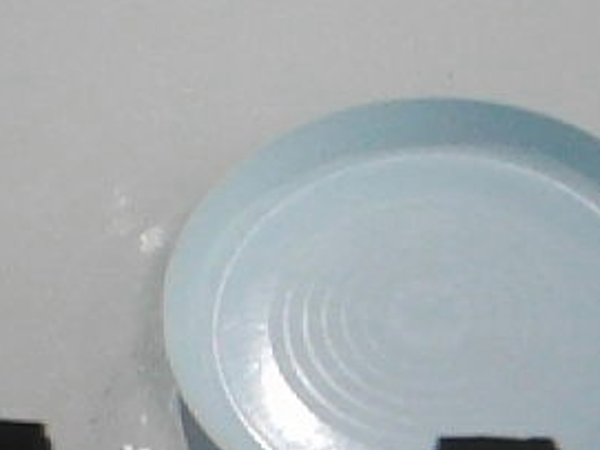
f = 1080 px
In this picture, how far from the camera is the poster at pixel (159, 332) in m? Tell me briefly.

I can't spot any poster.

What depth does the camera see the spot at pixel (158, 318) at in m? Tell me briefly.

The spot at pixel (158, 318) has a depth from the camera of 0.403 m.

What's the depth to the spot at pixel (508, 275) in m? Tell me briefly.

From the lens, the spot at pixel (508, 275) is about 0.399 m away.

